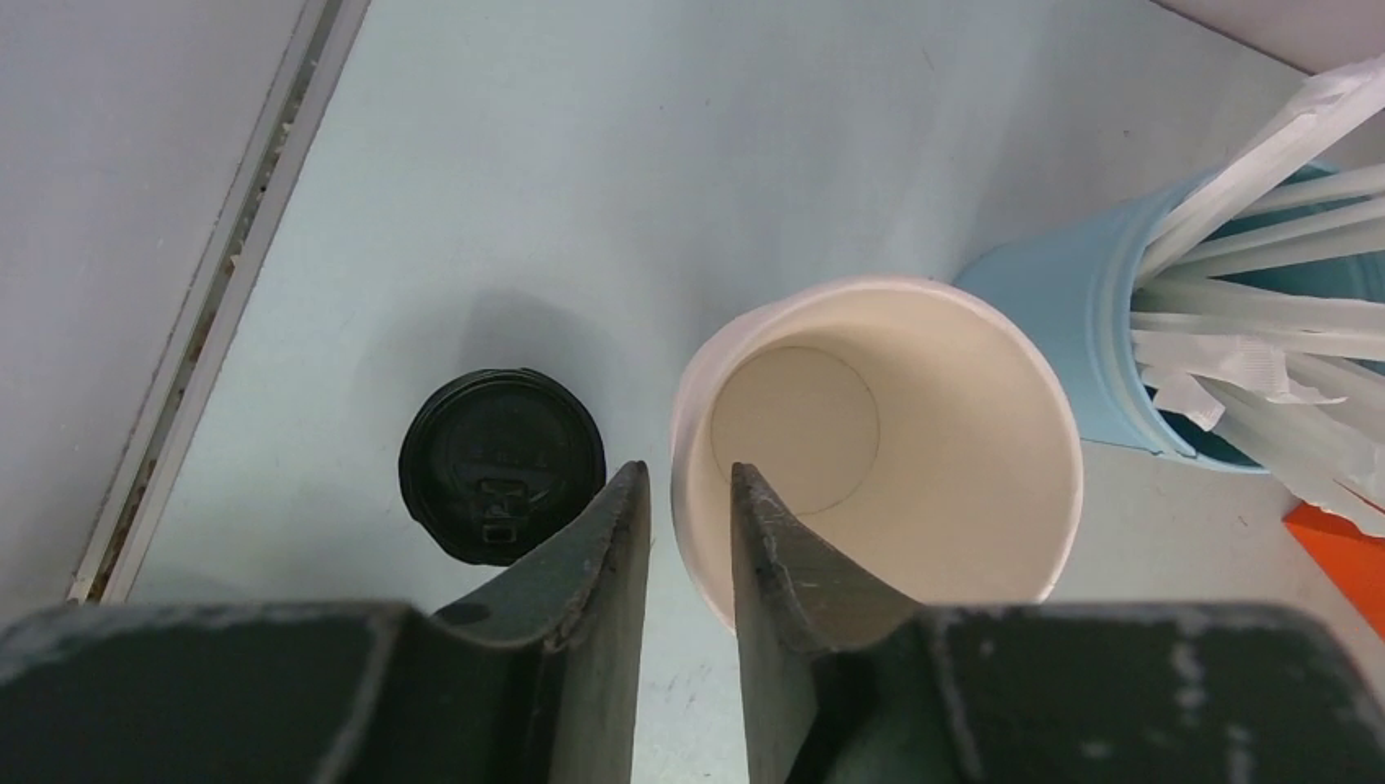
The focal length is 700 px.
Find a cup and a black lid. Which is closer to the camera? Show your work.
Cup: at (872, 387), depth ≈ 23.1 cm
Black lid: at (502, 458), depth ≈ 34.1 cm
Depths: 23.1 < 34.1
Answer: cup
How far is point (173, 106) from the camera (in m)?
0.342
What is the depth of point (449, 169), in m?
0.366
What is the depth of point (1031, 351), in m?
0.151
